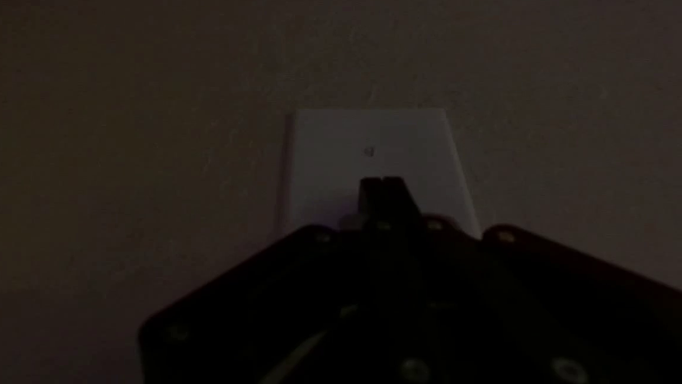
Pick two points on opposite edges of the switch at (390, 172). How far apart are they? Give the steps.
Physical size: about 8.2 cm
Opposite edges: (282, 172), (463, 172)
Size in the image = 463 - 282 = 181 px
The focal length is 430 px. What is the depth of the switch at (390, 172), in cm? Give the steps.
Distance from the camera = focal length * physical size / size in the image = 430 * 8.2 / 181 = 19.5 cm
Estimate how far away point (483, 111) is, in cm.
22.3
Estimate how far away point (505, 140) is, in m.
0.208
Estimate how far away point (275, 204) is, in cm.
18.9
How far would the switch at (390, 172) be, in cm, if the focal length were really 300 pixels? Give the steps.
Distance from the camera = focal length * physical size / size in the image = 300 * 8.2 / 181 = 13.6 cm
